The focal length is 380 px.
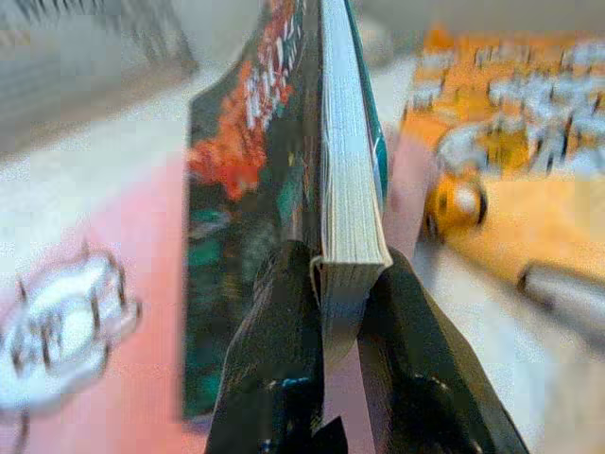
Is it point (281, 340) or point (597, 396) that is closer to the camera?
point (281, 340)

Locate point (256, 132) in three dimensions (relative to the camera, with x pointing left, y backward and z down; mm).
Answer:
(23, -203, -47)

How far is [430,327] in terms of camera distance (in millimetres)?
66

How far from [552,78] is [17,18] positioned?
115.7 centimetres

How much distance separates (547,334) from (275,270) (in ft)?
0.85

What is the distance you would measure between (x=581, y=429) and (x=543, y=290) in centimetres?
8.2

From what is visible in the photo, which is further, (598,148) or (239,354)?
(598,148)

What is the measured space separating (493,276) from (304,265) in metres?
0.27

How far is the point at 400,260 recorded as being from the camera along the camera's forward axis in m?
0.08

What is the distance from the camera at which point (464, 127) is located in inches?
23.91

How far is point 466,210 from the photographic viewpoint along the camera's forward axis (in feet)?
1.07

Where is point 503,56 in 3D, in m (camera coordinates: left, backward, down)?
(-0.469, -0.882, -0.382)

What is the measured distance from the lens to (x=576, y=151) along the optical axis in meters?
0.48

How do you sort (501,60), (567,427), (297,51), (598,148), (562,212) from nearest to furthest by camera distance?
(297,51)
(567,427)
(562,212)
(598,148)
(501,60)

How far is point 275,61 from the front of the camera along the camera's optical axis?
0.603 ft

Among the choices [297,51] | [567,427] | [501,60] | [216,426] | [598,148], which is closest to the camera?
[216,426]

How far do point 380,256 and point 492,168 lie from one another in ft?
1.52

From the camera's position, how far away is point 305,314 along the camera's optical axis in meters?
0.07

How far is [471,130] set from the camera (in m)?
0.58

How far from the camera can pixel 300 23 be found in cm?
15.7

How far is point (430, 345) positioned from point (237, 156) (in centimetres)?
13.7

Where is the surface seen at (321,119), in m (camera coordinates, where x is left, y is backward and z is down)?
(-0.006, -0.101, -0.027)
